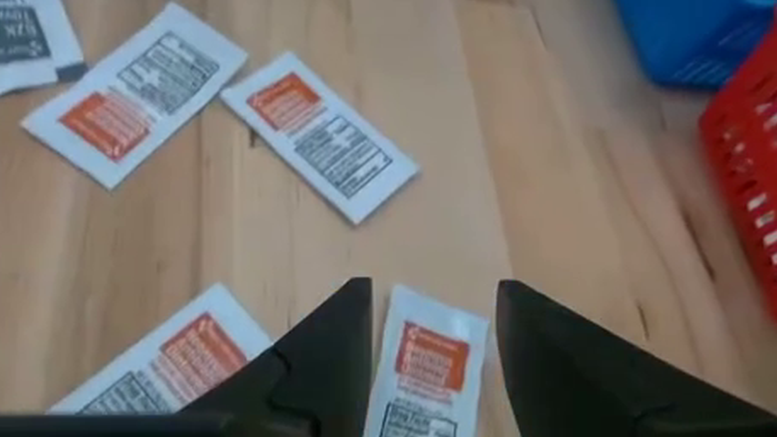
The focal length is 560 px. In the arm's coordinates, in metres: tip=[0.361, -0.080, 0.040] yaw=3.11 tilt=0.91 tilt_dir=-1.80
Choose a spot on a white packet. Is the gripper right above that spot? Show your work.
White packet: pixel (107, 121)
Where the gripper would land: (373, 363)
Gap right in the image ≈ -0.084 m
Gap up in the image ≈ 0.065 m
Image right, in the arm's axes = (cos(yaw), sin(yaw)) = (cos(3.11), sin(3.11)) = (-1.000, 0.032)
Image up, in the arm's axes = (-sin(yaw), cos(yaw)) = (-0.032, -1.000)
Move = gap right × image right + gap up × image up = -0.084 × (-1.000, 0.032) + 0.065 × (-0.032, -1.000) = (0.082, -0.068) m
Target = tip + move = (0.361, -0.080) + (0.082, -0.068) = (0.443, -0.148) m
Distance to move = √(0.082² + (-0.068)²) = 0.107 m
Lined up (within 0.02 m)? 0.107 ≥ 0.02, so no
